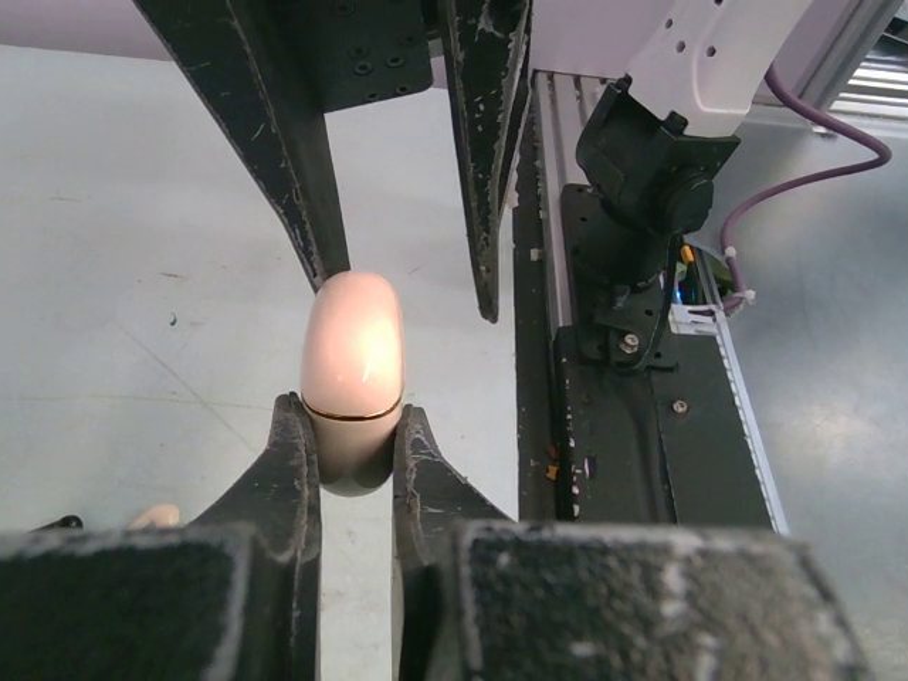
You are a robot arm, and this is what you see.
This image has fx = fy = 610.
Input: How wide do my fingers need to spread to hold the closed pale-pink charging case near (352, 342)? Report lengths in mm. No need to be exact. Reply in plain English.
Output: Edge to edge, the closed pale-pink charging case near (352, 342) spans 22 mm.
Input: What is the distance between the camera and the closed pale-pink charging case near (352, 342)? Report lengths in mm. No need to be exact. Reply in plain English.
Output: The camera sees the closed pale-pink charging case near (352, 342) at a depth of 126 mm.
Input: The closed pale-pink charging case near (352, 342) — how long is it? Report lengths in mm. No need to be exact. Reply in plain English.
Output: A ruler laid along the closed pale-pink charging case near (352, 342) would read about 50 mm.
